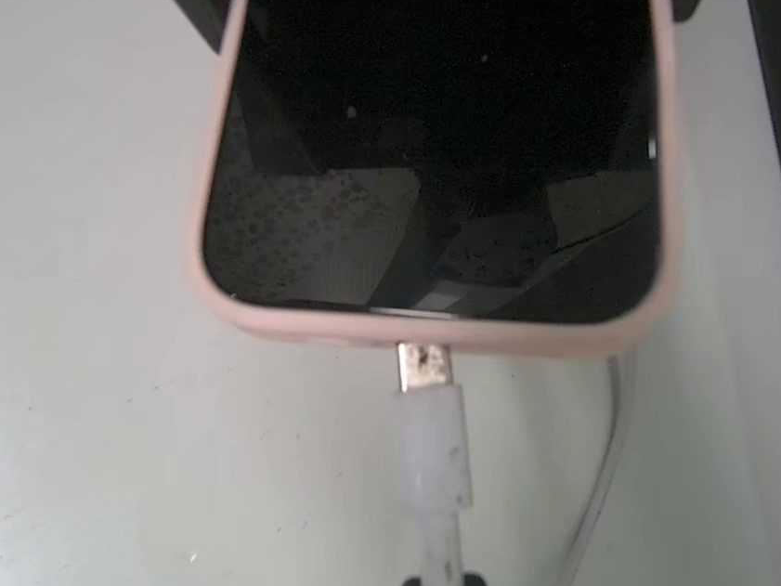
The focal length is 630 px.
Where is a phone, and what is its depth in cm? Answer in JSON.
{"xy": [442, 97], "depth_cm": 9.2}
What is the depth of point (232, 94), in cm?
9.5
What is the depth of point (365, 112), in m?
0.09
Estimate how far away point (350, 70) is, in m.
0.09
